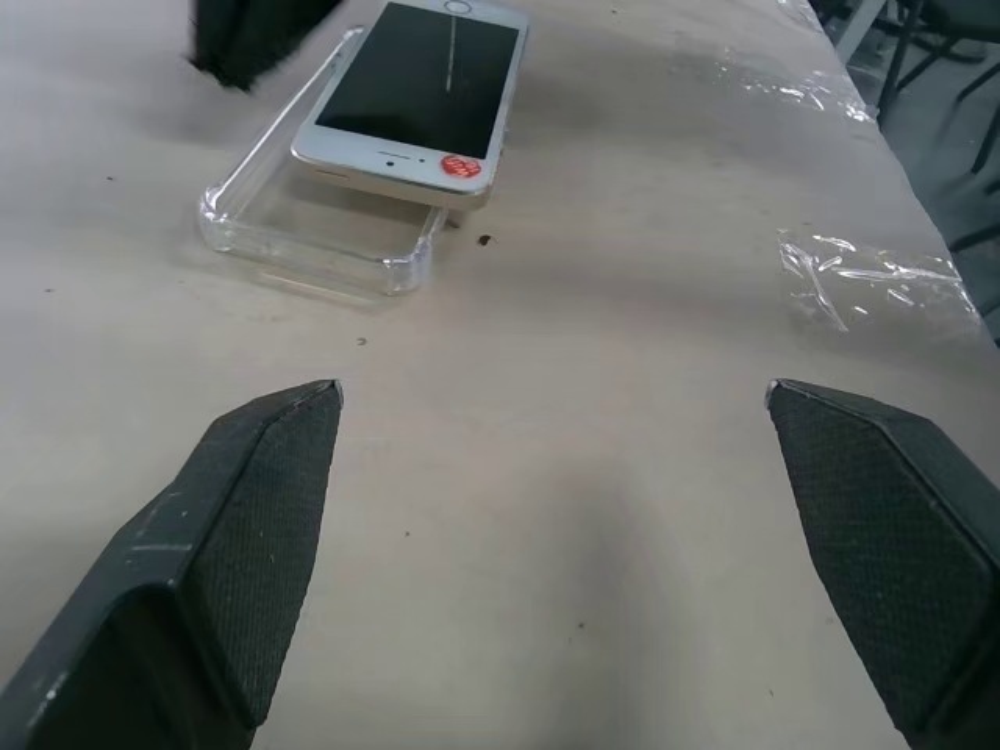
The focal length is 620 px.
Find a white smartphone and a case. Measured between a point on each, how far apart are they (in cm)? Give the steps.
White smartphone: at (408, 121), depth ≈ 17.9 cm
Case: at (272, 214), depth ≈ 16.6 cm
Offset in the image plane ≈ 4.6 cm
Depth offset = 17.9 − 16.6 = 1.3 cm
Distance = √(offset in the image plane² + depth offset²) = √(4.6² + 1.3²) = 4.8 cm
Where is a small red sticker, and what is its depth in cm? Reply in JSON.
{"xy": [457, 164], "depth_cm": 16.9}
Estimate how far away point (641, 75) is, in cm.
25.8
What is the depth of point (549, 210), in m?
0.190
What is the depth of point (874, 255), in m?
0.204
